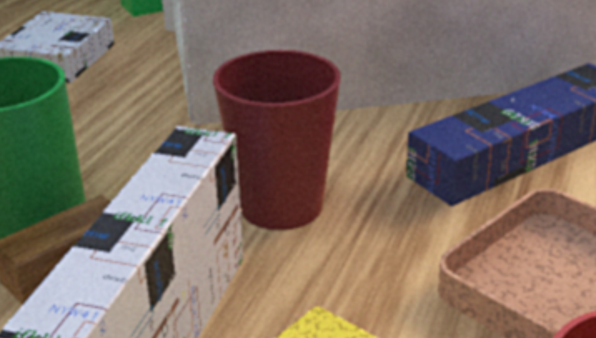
| depth at the surface at (503, 32) | 69.9 centimeters. |
| the box at (124, 313) distance to camera | 39.4 centimeters. |
| sensor-to-surface at (415, 105) distance | 71.3 centimeters. |
| depth order the surface at (170, 30) vs the surface at (473, 37) - farther | The surface at (170, 30). |
